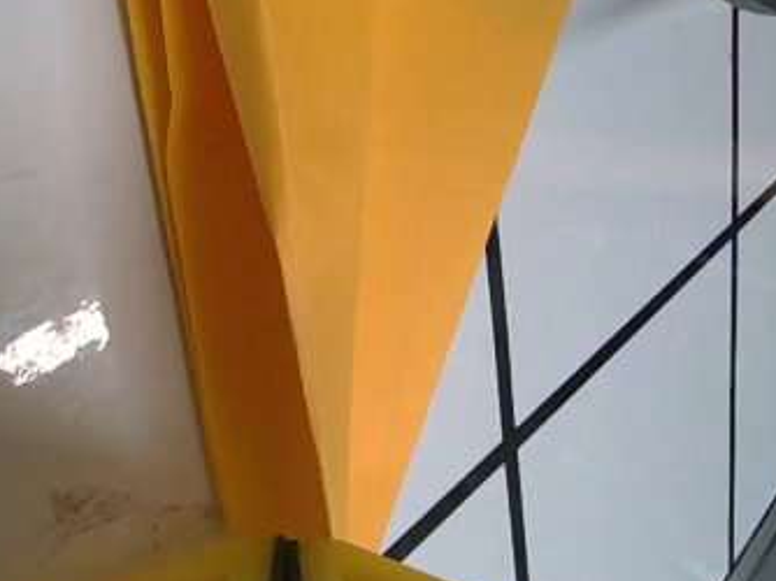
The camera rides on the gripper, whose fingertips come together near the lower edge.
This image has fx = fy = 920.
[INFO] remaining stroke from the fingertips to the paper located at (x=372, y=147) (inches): 1.4
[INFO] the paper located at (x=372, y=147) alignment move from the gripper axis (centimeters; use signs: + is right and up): (1.0, 3.4)
